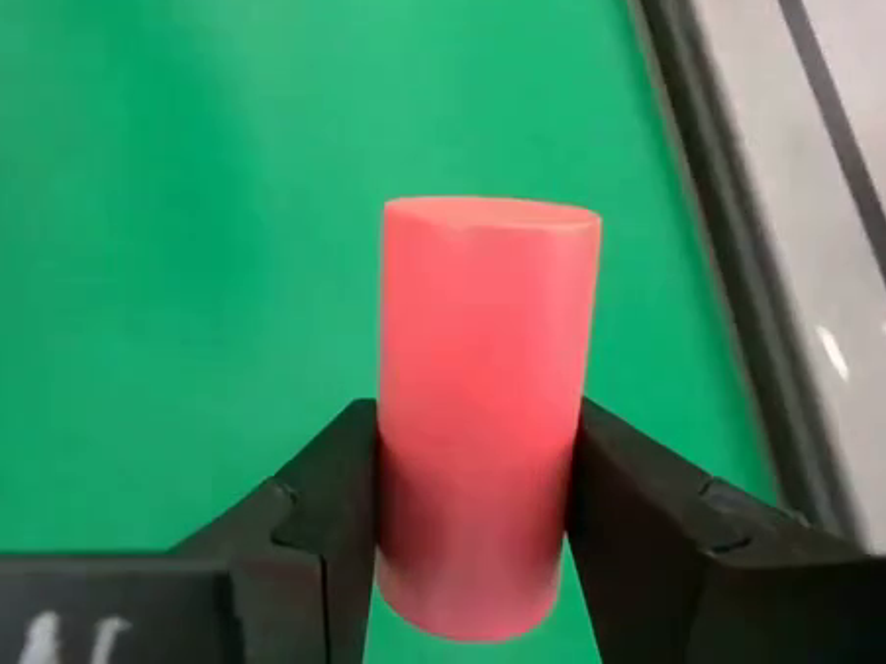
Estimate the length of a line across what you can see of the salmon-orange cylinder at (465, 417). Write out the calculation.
Actual size ≈ 2.8 cm
Endpoints: (379, 416), (576, 420)
Size in the image = √((576 - 379)² + (420 - 416)²) = 197 px
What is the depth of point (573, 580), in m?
0.25
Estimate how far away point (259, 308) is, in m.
0.26
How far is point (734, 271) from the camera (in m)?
0.29
